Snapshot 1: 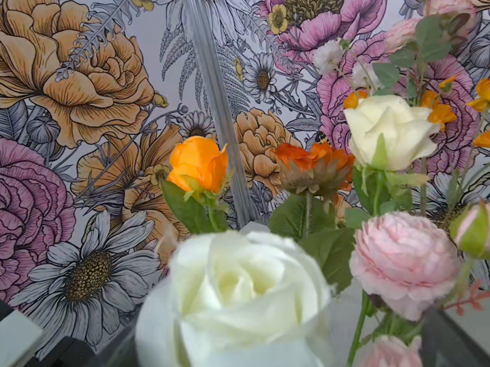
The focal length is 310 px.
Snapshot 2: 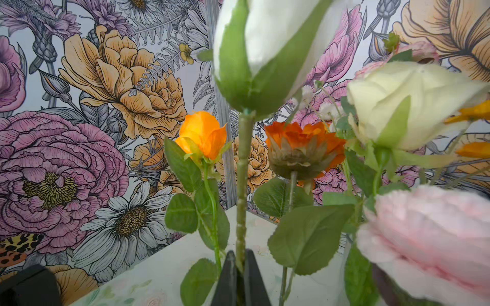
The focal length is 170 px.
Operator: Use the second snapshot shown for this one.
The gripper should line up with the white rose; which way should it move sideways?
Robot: Right
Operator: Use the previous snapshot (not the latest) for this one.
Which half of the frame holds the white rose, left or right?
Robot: Right
